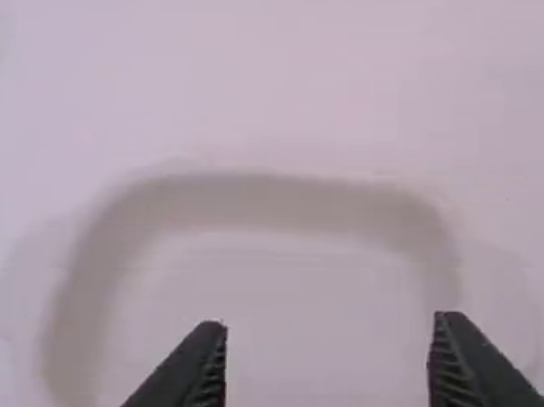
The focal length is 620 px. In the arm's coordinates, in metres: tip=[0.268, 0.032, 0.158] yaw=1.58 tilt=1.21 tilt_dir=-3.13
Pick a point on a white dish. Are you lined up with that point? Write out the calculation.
White dish: at (264, 195)
Spot straight below the gripper: below the image
Error right in the image ≈ -0.039 m
Error up in the image ≈ 0.162 m
Image right, in the arm's axes = (cos(yaw), sin(yaw)) = (cos(1.58), sin(1.58)) = (-0.009, 1.000)
Image up, in the arm's axes = (-sin(yaw), cos(yaw)) = (-1.000, -0.009)
Move = error right · image right + error up · image up = -0.039 · (-0.009, 1.000) + 0.162 · (-1.000, -0.009) = (-0.162, -0.040) m
Target = tip + move = (0.268, 0.032) + (-0.162, -0.040) = (0.106, -0.008) m
Distance to move = √((-0.162)² + (-0.040)²) = 0.167 m
Lined up (within 0.02 m)? 0.167 ≥ 0.02, so no
